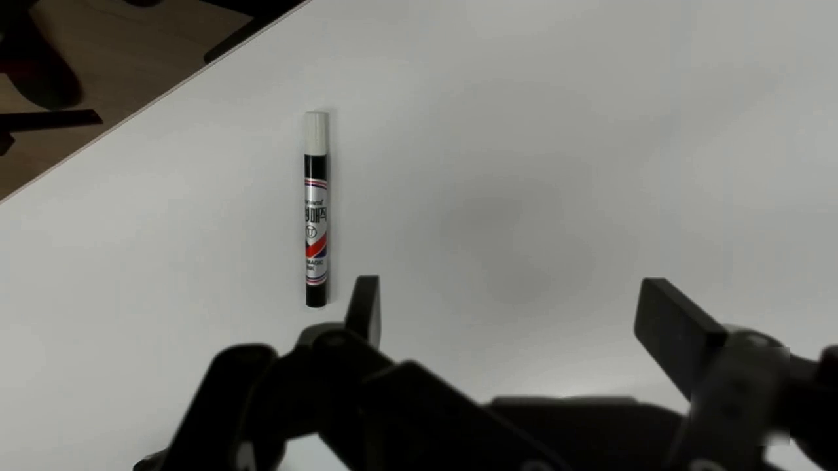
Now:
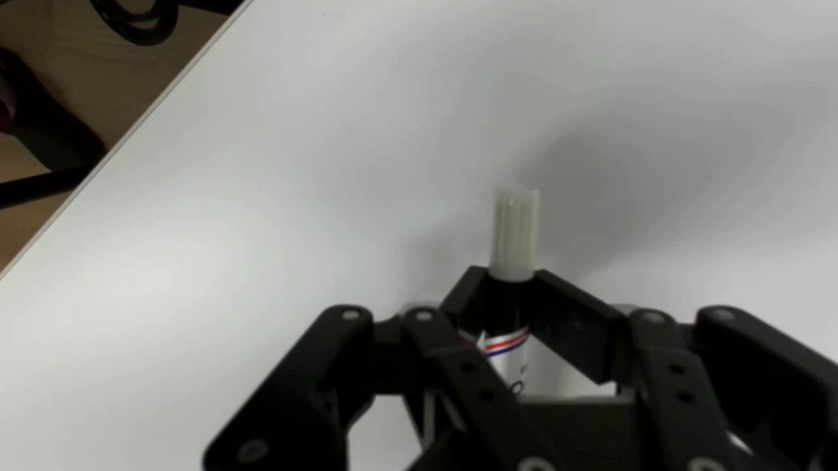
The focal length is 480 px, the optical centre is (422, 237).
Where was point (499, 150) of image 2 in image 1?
[343, 158]
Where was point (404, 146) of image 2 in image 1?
[294, 147]
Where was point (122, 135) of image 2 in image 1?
[99, 79]
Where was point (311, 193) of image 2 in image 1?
[239, 162]
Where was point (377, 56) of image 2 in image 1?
[285, 98]
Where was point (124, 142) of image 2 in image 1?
[137, 112]
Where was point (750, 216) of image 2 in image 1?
[466, 218]
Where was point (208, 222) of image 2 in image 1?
[177, 166]
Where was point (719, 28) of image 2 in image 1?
[453, 121]
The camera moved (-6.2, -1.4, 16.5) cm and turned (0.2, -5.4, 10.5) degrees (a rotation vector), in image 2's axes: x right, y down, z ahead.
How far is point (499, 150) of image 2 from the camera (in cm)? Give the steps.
In image 1: (343, 158)
Lens distortion: small
Without the rotation = (343, 158) rotated by (-0.2, 5.4, -10.5) degrees = (376, 172)
Shift in x = 376 - 499 = -123 px
Pixels from centre = 376 - 422 = -46 px
Depth = (focal length * move right - pixels from centre * move ahead) / shift = (480 * (-6.2) - (-46) * 16.5) / (-123) = (-2976 - (-759)) / (-123) = -2217 / (-123) = 18.0 cm
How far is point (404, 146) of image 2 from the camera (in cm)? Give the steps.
In image 1: (294, 147)
Lens distortion: small
Without the rotation = (294, 147) rotated by (-0.2, 5.4, -10.5) degrees = (328, 171)
Shift in x = 328 - 404 = -76 px
Pixels from centre = 328 - 422 = -94 px
Depth = (focal length * move right - pixels from centre * move ahead) / shift = (480 * (-6.2) - (-94) * 16.5) / (-76) = (-2976 - (-1551)) / (-76) = -1425 / (-76) = 18.8 cm
